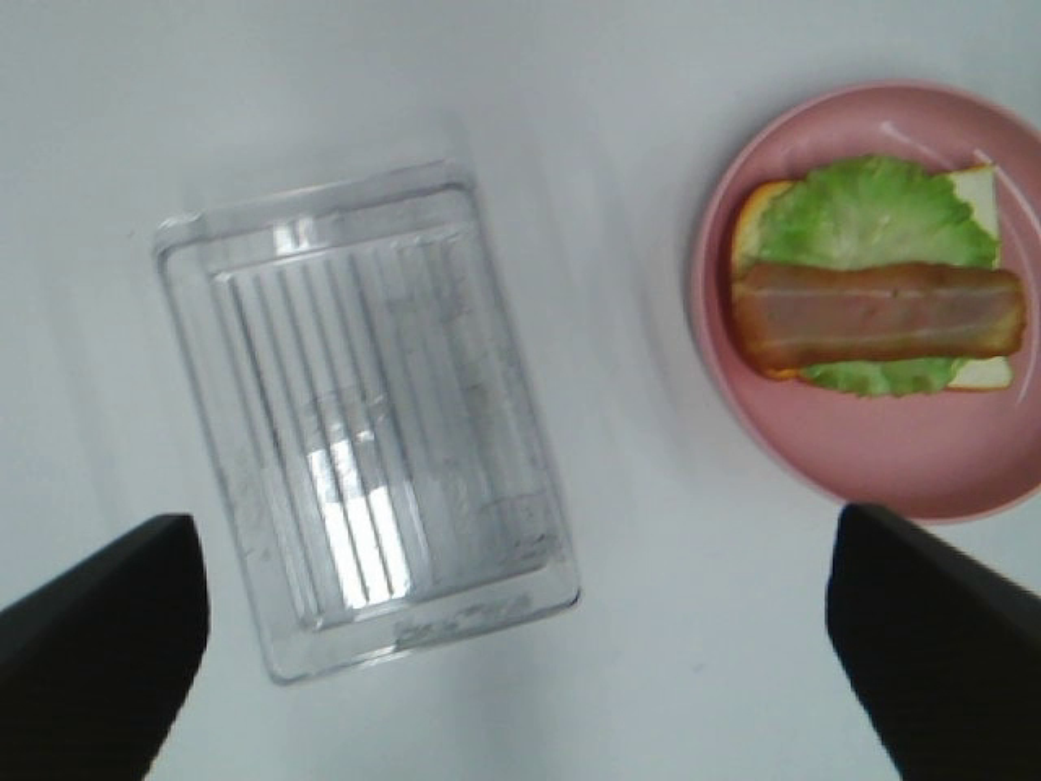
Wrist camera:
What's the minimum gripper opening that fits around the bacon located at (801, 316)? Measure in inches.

I'd say 1.7 inches.

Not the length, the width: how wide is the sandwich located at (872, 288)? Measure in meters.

About 0.130 meters, judging by the image.

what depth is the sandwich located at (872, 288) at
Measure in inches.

14.6 inches or so.

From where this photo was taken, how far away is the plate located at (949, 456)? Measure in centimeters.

The plate located at (949, 456) sits about 39.3 centimeters away.

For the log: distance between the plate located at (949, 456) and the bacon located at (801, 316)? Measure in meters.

It comes to 0.109 meters.

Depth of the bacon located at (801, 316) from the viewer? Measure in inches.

It's roughly 14.4 inches from the lens.

